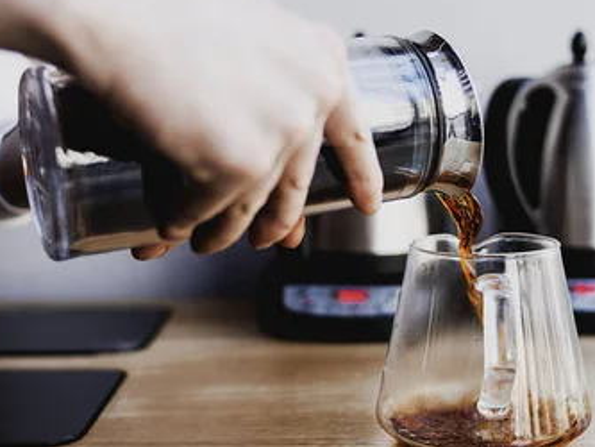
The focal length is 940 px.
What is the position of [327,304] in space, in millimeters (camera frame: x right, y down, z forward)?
(33, 87, 1002)

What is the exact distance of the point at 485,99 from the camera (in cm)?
119

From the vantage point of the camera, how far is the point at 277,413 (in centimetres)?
79

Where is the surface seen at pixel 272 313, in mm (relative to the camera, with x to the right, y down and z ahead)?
(-27, 98, 1026)

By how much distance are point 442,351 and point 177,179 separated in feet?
0.82

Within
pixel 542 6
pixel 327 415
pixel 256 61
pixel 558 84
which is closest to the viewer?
pixel 256 61

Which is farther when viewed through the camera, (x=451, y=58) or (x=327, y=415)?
(x=327, y=415)

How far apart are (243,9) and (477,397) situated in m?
0.34

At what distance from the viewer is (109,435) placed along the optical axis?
0.76 m

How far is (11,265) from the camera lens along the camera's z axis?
4.22ft

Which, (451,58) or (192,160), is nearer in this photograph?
(192,160)

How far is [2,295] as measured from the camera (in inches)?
50.9

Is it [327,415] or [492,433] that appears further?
[327,415]

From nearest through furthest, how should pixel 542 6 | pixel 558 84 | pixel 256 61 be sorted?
pixel 256 61, pixel 558 84, pixel 542 6

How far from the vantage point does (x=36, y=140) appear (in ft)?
1.92

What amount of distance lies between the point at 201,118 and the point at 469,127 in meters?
0.23

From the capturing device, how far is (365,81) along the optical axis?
607 millimetres

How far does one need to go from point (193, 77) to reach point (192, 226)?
0.35 ft

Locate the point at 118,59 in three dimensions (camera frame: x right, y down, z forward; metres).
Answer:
(-0.09, -0.08, 0.47)

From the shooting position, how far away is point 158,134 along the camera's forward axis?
0.49 metres

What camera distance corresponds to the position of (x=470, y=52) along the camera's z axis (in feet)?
3.92

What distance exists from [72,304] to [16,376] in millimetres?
309

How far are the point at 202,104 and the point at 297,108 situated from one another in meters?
0.05
